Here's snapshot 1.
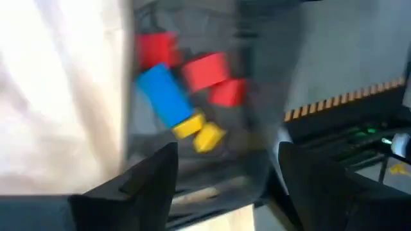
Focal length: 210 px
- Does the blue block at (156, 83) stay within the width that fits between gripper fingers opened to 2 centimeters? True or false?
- False
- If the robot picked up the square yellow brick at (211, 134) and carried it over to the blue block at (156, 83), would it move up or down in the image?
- Up
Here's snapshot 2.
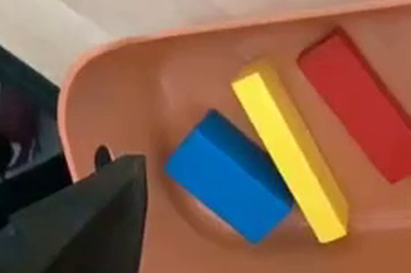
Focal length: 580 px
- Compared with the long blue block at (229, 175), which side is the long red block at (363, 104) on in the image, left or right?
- Right
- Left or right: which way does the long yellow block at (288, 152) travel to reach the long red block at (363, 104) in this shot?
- Right
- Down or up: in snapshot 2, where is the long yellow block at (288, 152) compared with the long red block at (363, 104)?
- Down
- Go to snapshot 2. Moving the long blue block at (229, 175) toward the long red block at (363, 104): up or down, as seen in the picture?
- Up
